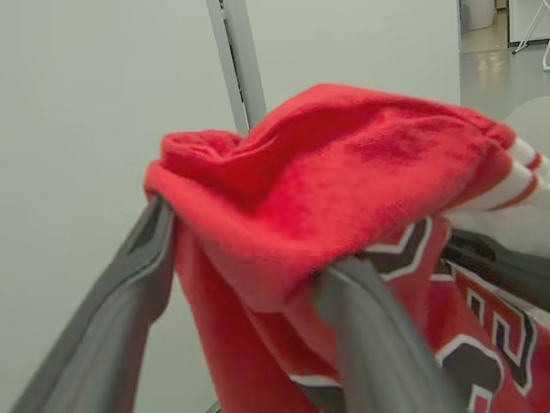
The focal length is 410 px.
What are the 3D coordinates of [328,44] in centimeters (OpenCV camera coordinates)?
(11.7, -35.3, 88.3)

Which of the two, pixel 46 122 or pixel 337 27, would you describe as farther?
pixel 337 27

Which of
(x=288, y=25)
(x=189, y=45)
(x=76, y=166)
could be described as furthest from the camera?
(x=288, y=25)

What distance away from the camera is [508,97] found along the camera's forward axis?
2.437 m

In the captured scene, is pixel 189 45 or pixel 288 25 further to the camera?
pixel 288 25

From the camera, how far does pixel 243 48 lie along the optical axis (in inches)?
28.66

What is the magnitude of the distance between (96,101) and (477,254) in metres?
0.532

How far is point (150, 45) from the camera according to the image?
0.595m

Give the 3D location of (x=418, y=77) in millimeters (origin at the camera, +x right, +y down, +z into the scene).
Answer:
(404, -366, 1172)

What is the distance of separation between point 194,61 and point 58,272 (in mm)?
400

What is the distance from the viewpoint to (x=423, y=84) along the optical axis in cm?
119.8

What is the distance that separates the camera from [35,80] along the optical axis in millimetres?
482

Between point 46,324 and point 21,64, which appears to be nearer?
point 21,64

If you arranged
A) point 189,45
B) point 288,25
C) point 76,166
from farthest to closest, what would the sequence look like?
point 288,25
point 189,45
point 76,166

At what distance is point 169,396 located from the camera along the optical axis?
0.722m

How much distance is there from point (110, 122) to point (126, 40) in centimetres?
12.3

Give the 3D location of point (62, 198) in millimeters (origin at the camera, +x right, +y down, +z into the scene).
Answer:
(-299, -12, 535)

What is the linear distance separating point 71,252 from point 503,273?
545 millimetres

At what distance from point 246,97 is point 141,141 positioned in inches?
9.44

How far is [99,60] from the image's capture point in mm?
541

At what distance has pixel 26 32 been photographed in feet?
1.520

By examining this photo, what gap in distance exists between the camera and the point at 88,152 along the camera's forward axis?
21.70 inches

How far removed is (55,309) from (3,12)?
0.400 m
